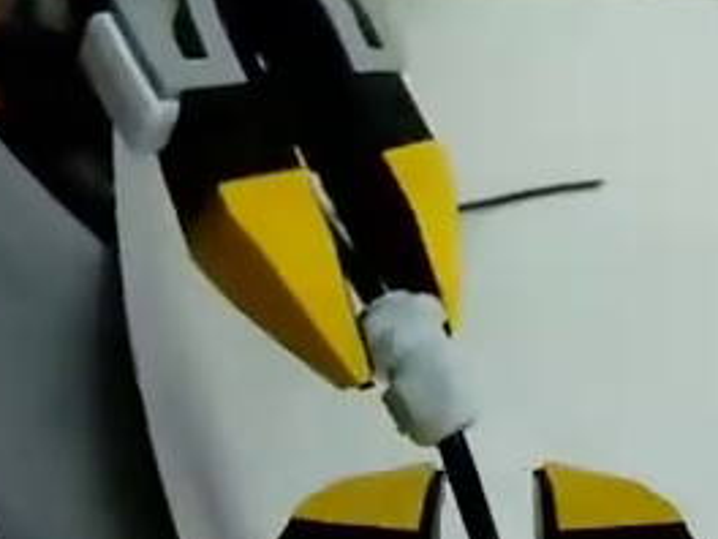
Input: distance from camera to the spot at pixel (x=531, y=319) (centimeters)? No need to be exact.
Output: 35cm
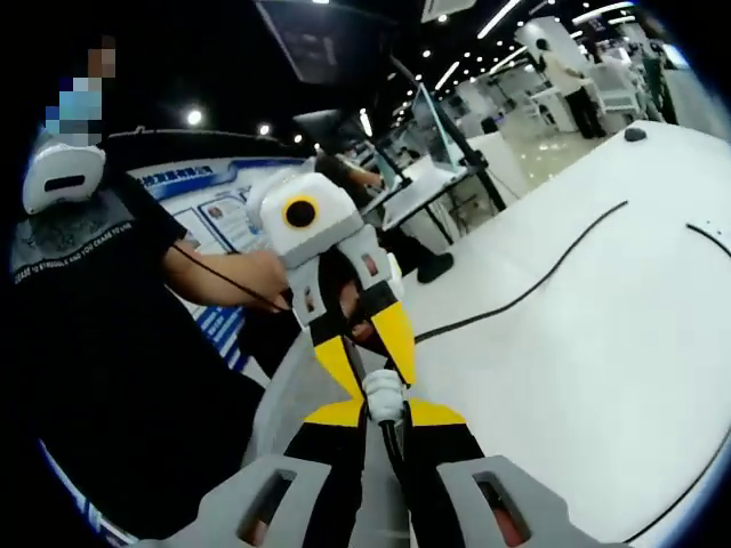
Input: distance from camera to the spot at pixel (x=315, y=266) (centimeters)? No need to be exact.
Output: 19cm
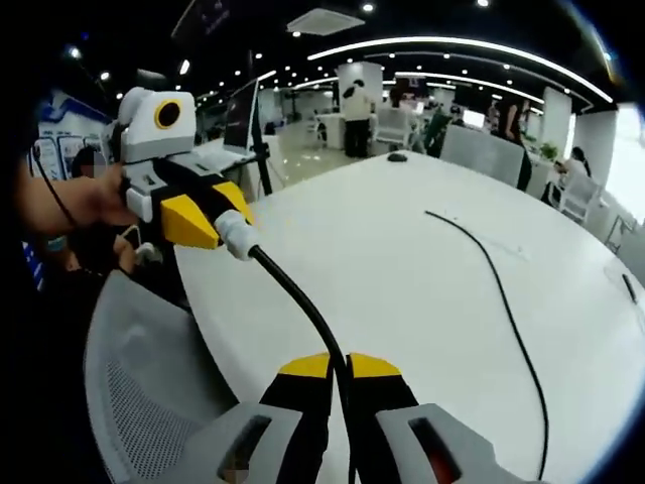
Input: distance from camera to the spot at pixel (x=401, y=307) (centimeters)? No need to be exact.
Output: 31cm
